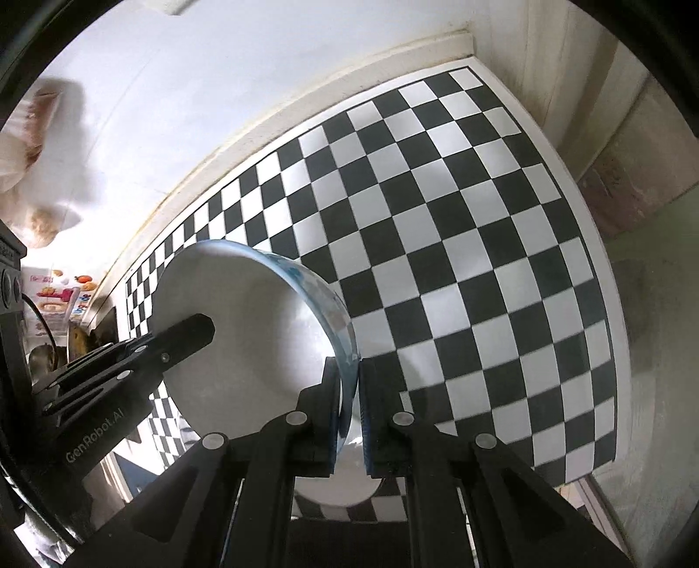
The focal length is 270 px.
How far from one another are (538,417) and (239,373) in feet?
0.91

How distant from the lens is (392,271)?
0.28 metres

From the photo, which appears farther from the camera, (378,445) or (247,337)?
(247,337)

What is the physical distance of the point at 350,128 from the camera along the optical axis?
0.999 feet

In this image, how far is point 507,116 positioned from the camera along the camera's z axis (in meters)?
0.22

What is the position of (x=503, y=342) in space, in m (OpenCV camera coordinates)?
(0.152, 0.042, 0.229)

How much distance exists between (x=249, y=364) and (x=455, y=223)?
8.95 inches

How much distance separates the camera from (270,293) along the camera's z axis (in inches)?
6.03

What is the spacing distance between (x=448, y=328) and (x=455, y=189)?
0.14m

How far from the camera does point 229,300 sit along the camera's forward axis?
14.8cm

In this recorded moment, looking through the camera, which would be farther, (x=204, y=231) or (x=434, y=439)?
(x=204, y=231)

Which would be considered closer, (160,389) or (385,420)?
(385,420)

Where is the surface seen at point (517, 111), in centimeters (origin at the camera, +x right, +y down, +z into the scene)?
(20.7, -22.8, 21.8)

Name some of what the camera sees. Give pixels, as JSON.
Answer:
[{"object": "white dish", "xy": [337, 490]}]

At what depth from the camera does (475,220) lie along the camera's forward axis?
9.59 inches

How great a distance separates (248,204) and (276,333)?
0.28 meters

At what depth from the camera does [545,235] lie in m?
0.21

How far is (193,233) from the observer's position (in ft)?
1.35
